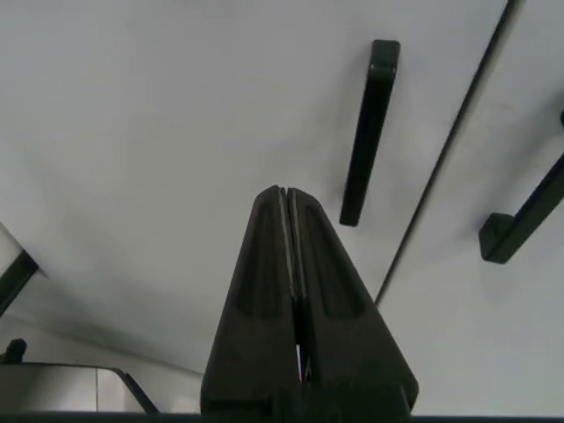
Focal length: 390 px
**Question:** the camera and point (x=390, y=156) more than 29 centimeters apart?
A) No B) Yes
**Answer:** A

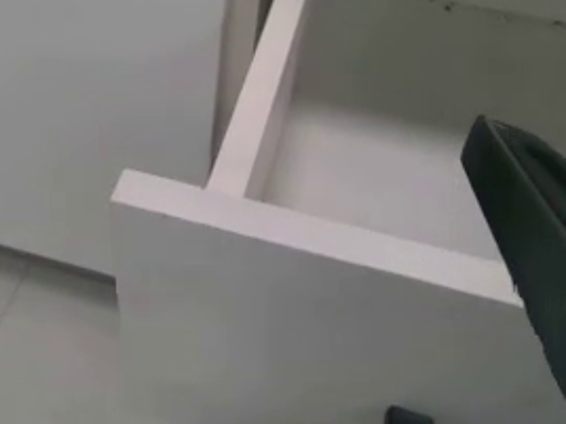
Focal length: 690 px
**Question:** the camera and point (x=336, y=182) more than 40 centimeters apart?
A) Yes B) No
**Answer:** A

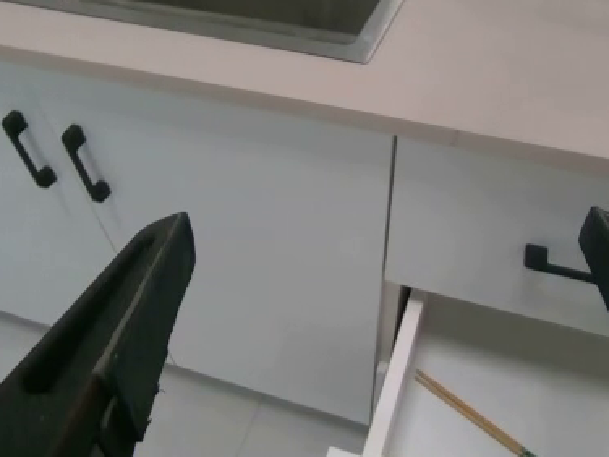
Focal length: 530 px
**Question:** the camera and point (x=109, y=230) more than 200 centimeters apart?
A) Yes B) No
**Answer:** B

